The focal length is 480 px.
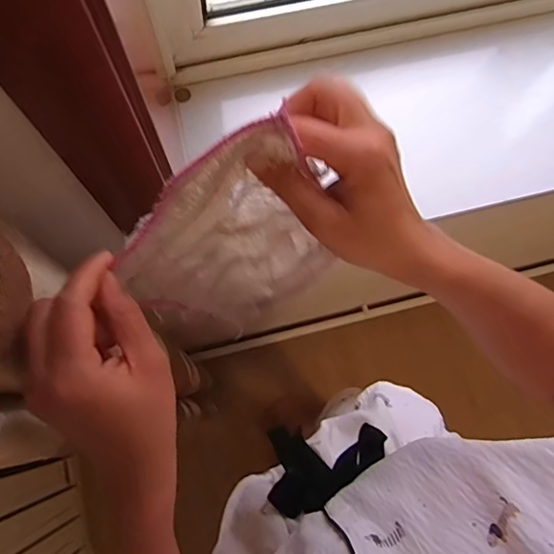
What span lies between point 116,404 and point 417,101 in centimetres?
89.5

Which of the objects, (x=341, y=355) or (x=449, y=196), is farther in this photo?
(x=341, y=355)

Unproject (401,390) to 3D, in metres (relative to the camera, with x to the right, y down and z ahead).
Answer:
(0.158, 0.145, 0.608)

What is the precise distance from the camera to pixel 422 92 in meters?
0.944

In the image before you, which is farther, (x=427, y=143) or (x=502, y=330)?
(x=427, y=143)

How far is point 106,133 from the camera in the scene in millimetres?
316

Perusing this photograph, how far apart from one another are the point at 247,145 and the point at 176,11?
0.353 meters

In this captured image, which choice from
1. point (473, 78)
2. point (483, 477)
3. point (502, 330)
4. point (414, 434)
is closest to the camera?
point (483, 477)

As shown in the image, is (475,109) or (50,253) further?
(475,109)

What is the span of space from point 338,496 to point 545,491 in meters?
0.171

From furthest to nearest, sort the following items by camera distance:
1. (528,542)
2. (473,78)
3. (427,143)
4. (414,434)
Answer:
(427,143) > (473,78) > (414,434) > (528,542)

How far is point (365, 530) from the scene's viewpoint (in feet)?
1.089

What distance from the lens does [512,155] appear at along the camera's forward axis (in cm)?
96.3

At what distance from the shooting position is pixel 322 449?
544 mm

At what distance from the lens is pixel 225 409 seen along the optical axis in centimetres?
151.1

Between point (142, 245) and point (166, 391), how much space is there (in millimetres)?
93

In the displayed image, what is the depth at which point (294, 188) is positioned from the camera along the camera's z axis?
11.31 inches

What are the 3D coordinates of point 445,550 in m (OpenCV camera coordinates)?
(0.099, 0.161, 0.281)

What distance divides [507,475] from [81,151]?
34.2cm

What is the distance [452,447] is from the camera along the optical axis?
334 mm

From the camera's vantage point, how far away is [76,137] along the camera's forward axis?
0.314 metres

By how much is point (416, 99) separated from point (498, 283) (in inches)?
28.59

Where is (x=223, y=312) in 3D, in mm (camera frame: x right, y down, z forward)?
(-52, 34, 462)
